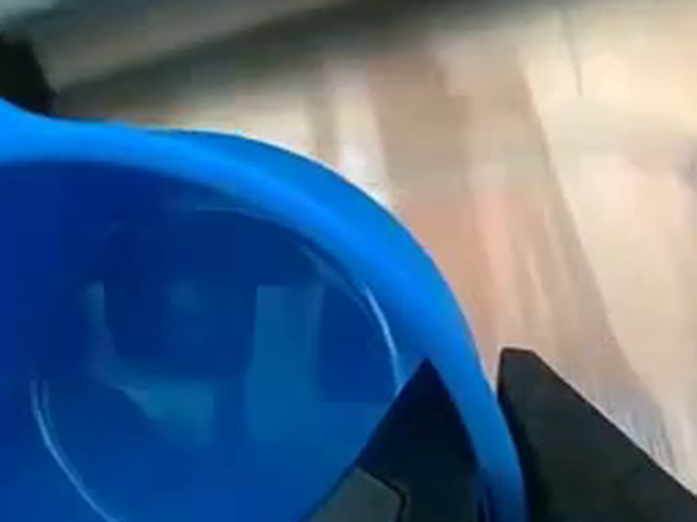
How much farther the spot at (616, 348) is than the spot at (168, 465) from the camera: 12.8 centimetres.
The blue measuring cup at (83, 389) has a depth from the camera of 13.1 centimetres.
Looking through the camera, the spot at (61, 263) is about 12.4 centimetres away.
